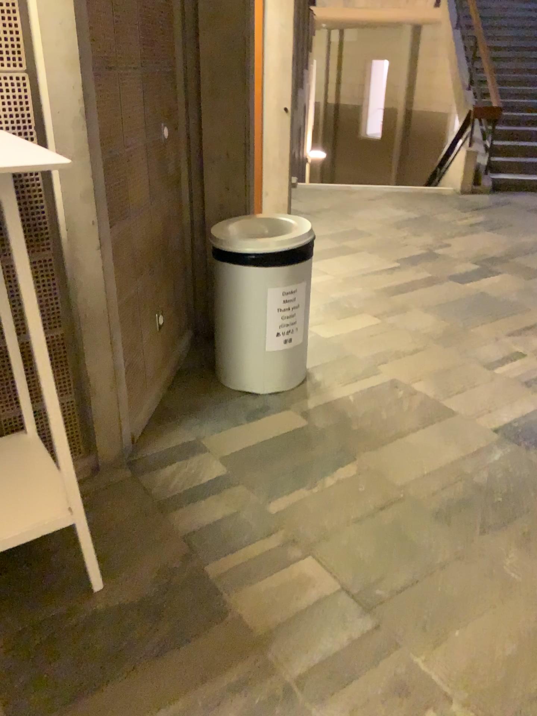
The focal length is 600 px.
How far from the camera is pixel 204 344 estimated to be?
319 centimetres

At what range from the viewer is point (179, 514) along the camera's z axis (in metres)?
1.98

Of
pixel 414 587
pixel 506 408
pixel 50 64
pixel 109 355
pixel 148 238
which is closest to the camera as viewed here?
pixel 50 64

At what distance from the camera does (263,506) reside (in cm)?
202

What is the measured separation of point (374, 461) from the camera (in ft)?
7.45

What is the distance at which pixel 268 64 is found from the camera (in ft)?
12.9

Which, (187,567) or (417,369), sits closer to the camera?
(187,567)

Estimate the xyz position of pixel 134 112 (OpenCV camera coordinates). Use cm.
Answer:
(-49, -87, 217)

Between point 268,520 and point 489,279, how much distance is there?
9.60ft

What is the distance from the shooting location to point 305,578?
5.70 ft

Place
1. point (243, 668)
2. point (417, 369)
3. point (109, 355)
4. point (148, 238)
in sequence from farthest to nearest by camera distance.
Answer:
1. point (417, 369)
2. point (148, 238)
3. point (109, 355)
4. point (243, 668)

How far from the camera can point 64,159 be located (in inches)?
51.4

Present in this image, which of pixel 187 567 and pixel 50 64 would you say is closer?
pixel 50 64

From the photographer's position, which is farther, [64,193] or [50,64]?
[64,193]

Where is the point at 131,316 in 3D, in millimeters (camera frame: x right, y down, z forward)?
(-527, -132, 2309)

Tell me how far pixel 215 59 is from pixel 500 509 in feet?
7.16

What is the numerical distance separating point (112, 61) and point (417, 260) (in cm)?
318

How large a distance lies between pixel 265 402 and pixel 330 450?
0.43 m

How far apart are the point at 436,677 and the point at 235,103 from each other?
233 cm

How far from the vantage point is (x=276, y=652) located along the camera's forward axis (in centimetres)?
152

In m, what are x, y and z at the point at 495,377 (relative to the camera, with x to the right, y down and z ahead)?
(1.11, 0.13, 2.89)

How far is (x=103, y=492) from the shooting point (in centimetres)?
208

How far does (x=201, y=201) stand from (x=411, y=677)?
7.33ft
